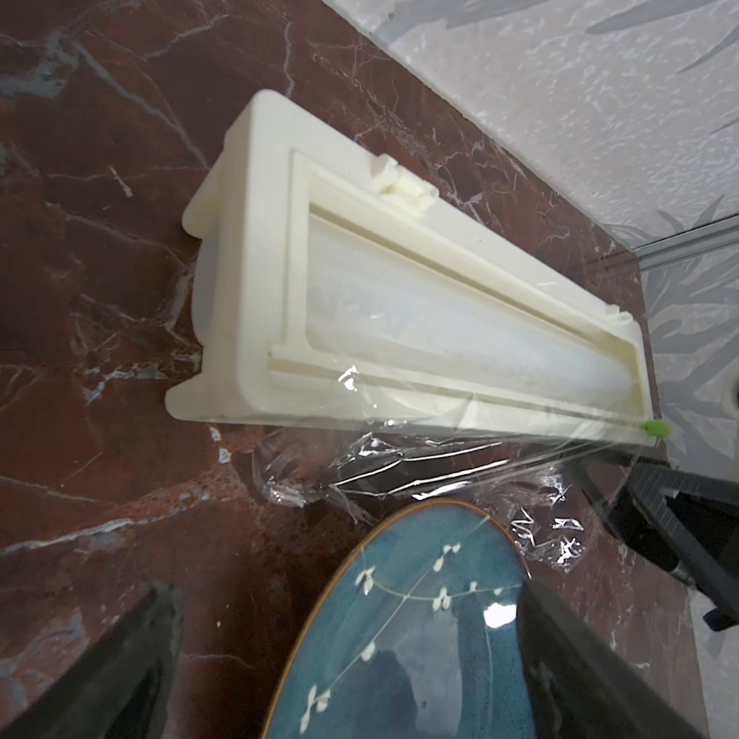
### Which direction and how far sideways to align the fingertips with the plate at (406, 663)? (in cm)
Best guess: 3.0 cm right.

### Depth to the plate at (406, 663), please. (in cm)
Approximately 21.3 cm.

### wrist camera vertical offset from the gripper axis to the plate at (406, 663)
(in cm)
Approximately 13.6 cm down.

